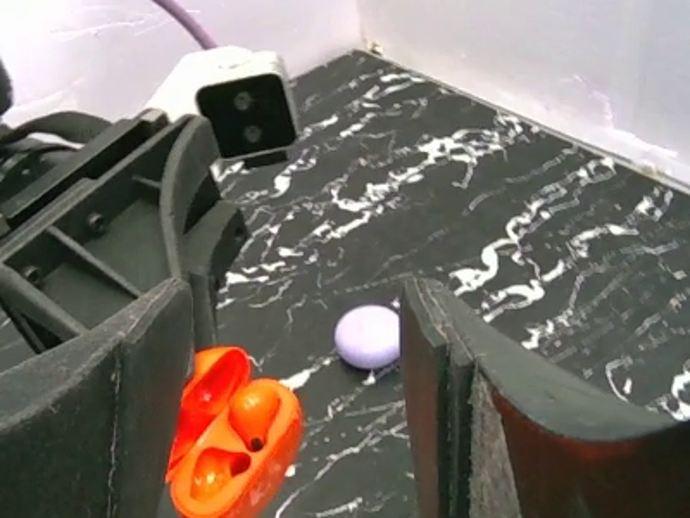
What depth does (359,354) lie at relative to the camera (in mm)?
463

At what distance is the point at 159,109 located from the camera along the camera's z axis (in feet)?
0.95

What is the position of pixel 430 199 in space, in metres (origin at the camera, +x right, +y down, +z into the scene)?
(0.076, -0.054, 0.606)

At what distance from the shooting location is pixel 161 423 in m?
0.12

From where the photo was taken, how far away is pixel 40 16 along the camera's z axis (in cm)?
64.2

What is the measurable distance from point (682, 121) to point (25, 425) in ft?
2.01

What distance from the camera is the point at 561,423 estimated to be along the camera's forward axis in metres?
0.07

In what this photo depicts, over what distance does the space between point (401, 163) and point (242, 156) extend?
35.5 centimetres

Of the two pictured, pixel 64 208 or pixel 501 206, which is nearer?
pixel 64 208

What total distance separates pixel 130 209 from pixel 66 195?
2.3 cm

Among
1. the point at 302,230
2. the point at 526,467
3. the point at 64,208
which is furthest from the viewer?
the point at 302,230

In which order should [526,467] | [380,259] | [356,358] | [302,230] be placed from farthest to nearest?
[302,230] → [380,259] → [356,358] → [526,467]

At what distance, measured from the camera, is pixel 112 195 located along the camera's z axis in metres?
0.25

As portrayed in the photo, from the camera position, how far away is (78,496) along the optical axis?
8.1cm

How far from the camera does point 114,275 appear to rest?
225 millimetres

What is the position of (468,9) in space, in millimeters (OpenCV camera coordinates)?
(131, -266, 708)

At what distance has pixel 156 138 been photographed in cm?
26.0

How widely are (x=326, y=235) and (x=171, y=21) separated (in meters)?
0.33

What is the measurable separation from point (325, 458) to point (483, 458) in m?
0.36

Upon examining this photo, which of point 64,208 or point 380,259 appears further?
point 380,259

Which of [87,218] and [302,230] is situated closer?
[87,218]

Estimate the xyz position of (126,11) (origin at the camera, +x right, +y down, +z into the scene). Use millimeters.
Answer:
(-229, -260, 690)

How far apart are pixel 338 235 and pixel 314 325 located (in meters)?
0.10
